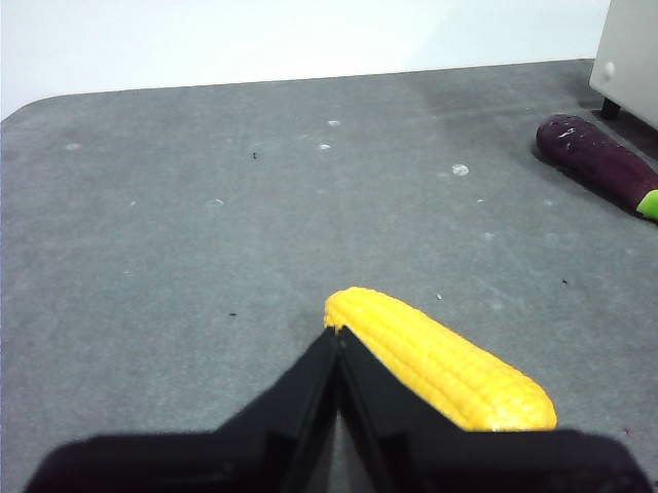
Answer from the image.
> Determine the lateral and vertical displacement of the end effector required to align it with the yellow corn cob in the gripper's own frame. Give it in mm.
Right: 58 mm, down: 51 mm
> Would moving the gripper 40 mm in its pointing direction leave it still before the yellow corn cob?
Yes
